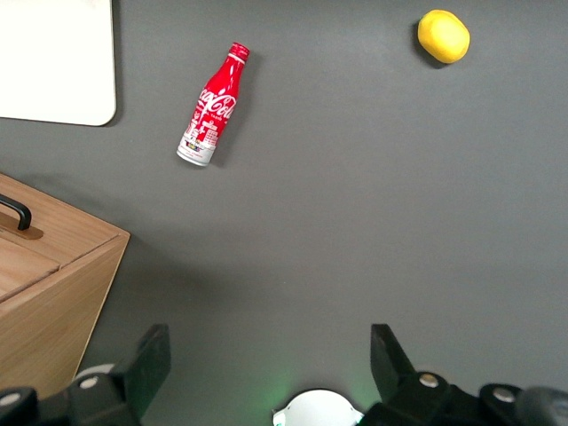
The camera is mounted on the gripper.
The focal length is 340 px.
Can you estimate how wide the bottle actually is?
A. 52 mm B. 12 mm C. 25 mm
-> A. 52 mm
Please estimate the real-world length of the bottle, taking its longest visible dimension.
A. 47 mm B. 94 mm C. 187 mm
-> C. 187 mm
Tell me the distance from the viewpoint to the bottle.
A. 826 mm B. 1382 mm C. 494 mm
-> C. 494 mm
